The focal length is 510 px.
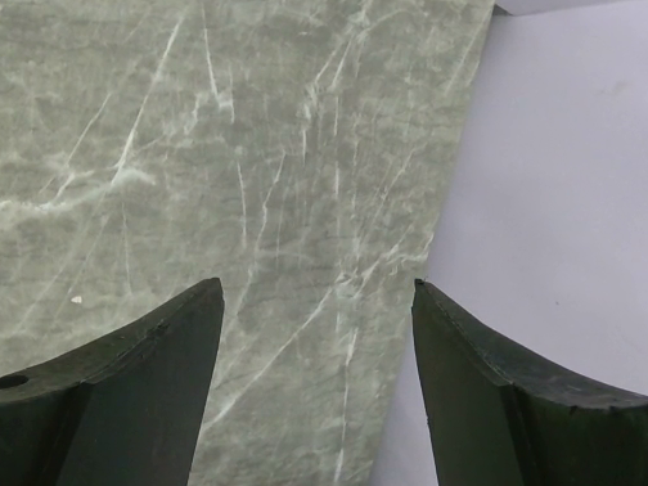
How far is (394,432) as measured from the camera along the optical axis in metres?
0.461

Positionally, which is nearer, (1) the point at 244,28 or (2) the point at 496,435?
(2) the point at 496,435

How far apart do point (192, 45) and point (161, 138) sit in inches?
2.18

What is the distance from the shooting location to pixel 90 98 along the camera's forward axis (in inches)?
10.36

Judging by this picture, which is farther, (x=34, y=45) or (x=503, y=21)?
(x=503, y=21)

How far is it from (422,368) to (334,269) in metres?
0.250

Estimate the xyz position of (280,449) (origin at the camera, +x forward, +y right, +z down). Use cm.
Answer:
(39.4, -3.3, 15.9)

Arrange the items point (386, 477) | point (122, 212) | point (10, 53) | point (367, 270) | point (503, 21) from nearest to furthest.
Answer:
1. point (10, 53)
2. point (122, 212)
3. point (367, 270)
4. point (503, 21)
5. point (386, 477)

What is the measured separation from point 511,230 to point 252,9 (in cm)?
25.5

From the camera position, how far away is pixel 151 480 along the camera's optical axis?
0.094 metres

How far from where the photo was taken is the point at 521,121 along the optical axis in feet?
1.328

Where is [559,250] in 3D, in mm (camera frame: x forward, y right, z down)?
(369, 174, 5)

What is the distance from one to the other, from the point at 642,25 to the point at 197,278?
34.6 cm

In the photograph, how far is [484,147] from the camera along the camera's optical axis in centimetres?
42.6

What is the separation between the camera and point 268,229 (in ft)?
1.116

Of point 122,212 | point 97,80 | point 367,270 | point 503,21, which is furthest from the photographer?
point 503,21

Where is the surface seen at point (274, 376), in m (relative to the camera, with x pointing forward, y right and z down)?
(0.373, -0.036, 0.097)

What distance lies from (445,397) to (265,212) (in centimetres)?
24.8

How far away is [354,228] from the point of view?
0.379 metres

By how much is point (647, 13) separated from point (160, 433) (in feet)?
1.307

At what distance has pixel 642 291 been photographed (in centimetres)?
32.1

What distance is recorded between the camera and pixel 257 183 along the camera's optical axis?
1.074ft
